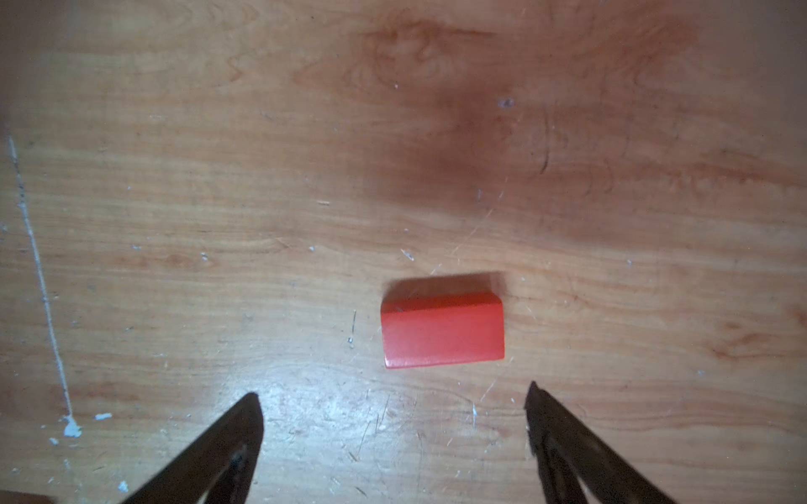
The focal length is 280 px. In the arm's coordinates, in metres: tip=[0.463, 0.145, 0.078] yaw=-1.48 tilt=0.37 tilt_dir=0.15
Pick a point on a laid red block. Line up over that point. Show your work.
Laid red block: at (449, 329)
Spot straight below the gripper: (400, 343)
Gap right in the picture ≈ 0.026 m
Gap up in the picture ≈ 0.007 m
Picture right, in the arm's axes = (cos(yaw), sin(yaw)) = (cos(-1.48), sin(-1.48)) = (0.091, -0.996)
Picture up, in the arm's axes = (-sin(yaw), cos(yaw)) = (0.996, 0.091)
Move = gap right · picture right + gap up · picture up = 0.026 · (0.091, -0.996) + 0.007 · (0.996, 0.091) = (0.009, -0.025) m
New position = tip + move = (0.463, 0.145) + (0.009, -0.025) = (0.472, 0.120) m
Length of the move = √(0.009² + (-0.025)²) = 0.027 m
Lined up before moving (within 0.02 m)? 0.027 ≥ 0.02, so no
